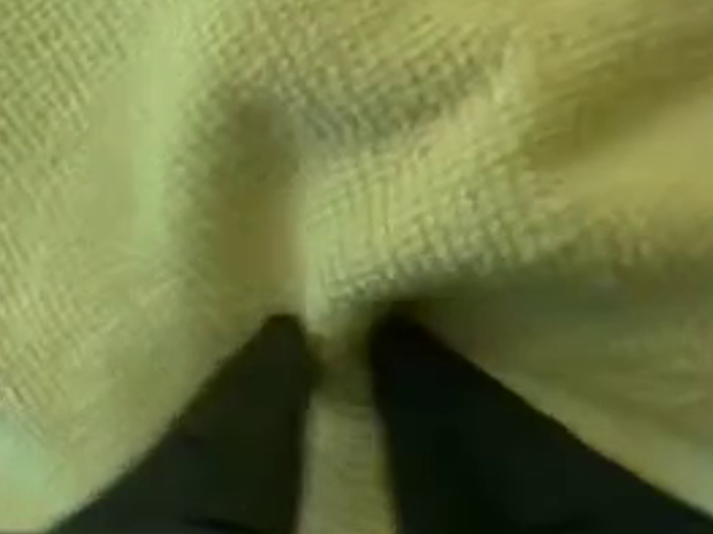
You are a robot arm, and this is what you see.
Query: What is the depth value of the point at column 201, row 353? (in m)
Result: 0.109
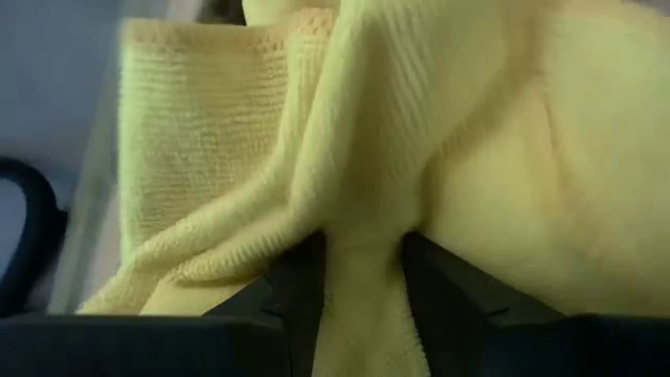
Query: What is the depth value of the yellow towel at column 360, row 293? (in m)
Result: 0.099
